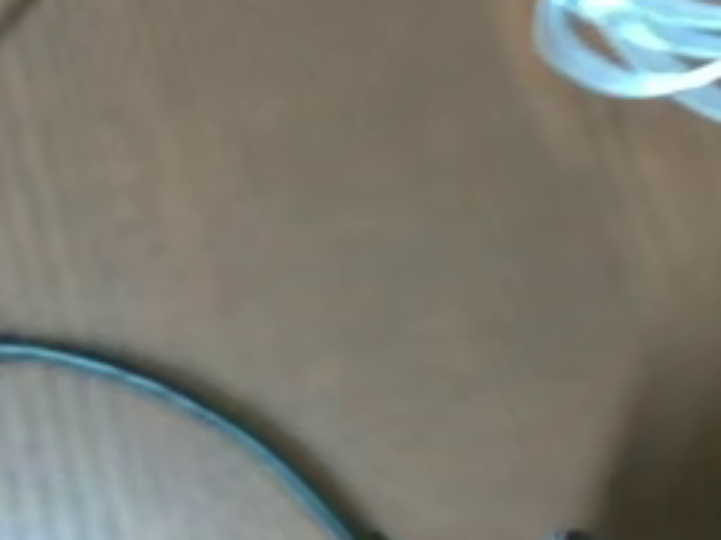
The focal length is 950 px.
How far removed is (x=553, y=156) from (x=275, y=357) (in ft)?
0.271

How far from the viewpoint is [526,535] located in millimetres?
203

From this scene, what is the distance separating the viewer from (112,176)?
227mm

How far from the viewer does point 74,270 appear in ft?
0.722

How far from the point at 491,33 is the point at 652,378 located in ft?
0.315

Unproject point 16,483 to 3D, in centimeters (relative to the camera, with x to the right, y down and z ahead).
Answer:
(-7.0, 4.4, 20.6)

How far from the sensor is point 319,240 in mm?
223

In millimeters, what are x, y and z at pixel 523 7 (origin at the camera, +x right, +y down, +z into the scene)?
(43, -69, 243)

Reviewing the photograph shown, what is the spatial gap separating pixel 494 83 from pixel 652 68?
0.042 meters

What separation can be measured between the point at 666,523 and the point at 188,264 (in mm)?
122

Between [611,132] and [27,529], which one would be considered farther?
[611,132]

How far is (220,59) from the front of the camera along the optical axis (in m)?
0.237

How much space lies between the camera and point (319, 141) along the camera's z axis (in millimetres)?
230

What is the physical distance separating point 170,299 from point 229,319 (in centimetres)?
1.4

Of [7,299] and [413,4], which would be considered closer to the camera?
[7,299]

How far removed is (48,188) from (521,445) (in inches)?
4.80

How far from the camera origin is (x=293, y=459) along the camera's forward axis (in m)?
0.208

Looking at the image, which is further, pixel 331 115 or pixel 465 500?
pixel 331 115

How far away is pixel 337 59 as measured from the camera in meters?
0.237

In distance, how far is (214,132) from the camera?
0.757 feet

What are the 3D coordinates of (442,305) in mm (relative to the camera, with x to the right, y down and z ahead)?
(19, 8, 218)
